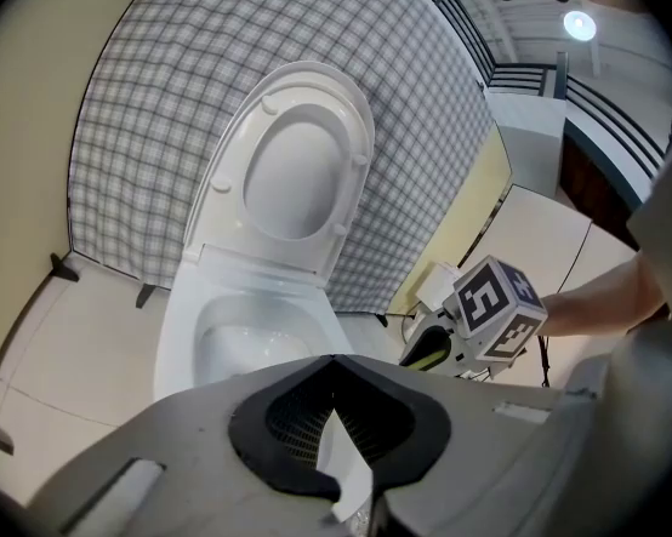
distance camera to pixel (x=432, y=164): 83cm
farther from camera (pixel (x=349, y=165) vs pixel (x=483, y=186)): pixel (x=483, y=186)
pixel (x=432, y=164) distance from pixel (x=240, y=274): 102cm
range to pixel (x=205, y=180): 28cm
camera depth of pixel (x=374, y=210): 83cm
